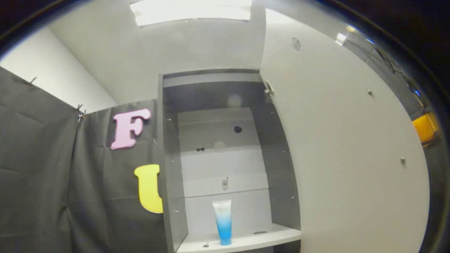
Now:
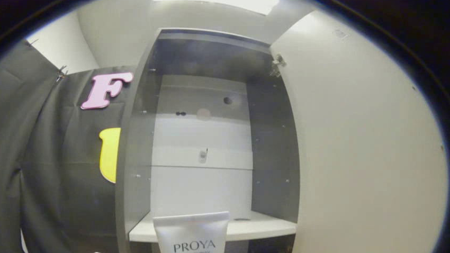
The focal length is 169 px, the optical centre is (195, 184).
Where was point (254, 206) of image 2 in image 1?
[273, 219]
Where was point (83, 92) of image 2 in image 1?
[108, 132]
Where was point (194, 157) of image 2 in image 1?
[217, 185]
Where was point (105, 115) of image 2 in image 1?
[135, 153]
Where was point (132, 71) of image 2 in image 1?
[148, 109]
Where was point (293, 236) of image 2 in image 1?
[299, 242]
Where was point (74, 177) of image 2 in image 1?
[119, 209]
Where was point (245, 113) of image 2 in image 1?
[255, 138]
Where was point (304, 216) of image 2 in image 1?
[306, 224]
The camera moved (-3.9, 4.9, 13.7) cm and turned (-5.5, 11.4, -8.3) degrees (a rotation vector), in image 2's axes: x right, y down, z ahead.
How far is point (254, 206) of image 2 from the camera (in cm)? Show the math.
Same point in image 1: (273, 219)
Lens distortion: too large to triangulate
Depth ≈ 58.1 cm
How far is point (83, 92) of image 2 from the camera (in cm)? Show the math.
Same point in image 1: (108, 132)
Lens distortion: too large to triangulate
Depth ≈ 76.0 cm
